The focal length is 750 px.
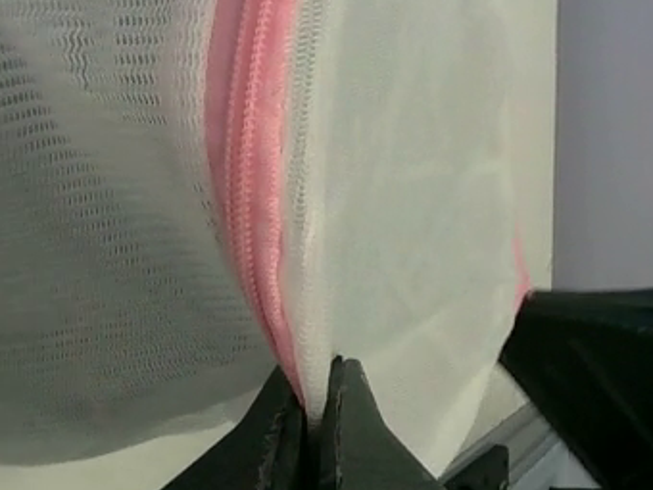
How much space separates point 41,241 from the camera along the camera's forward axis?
0.131m

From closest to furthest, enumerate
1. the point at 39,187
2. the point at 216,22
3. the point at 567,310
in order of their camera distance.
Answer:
1. the point at 216,22
2. the point at 39,187
3. the point at 567,310

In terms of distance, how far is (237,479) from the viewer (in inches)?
3.44

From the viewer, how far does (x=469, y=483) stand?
0.554 metres

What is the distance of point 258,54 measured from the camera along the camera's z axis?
0.101 meters

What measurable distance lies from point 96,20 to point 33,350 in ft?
0.221

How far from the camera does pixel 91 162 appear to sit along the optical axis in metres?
0.119

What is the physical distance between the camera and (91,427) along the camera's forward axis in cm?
15.8

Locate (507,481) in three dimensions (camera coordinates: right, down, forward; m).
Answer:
(0.155, 0.201, 0.628)

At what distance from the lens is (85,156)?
11.9cm

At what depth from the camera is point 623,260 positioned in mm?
748

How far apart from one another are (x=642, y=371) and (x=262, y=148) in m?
0.185

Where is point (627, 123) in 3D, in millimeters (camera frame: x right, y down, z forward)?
(301, -121, 730)

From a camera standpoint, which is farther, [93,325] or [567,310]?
[567,310]

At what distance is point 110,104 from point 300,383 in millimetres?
51

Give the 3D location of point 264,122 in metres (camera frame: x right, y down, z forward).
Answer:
(-0.008, -0.017, 0.102)

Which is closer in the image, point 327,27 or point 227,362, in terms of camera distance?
point 327,27

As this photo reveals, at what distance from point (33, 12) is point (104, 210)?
3.2 centimetres

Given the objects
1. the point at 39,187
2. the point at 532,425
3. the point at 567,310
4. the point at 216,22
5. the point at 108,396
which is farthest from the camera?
the point at 532,425

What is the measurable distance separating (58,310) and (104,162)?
3.7 cm

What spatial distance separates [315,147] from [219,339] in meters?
0.043

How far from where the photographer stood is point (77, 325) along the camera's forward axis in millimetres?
141

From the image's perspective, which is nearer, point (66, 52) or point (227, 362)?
point (66, 52)
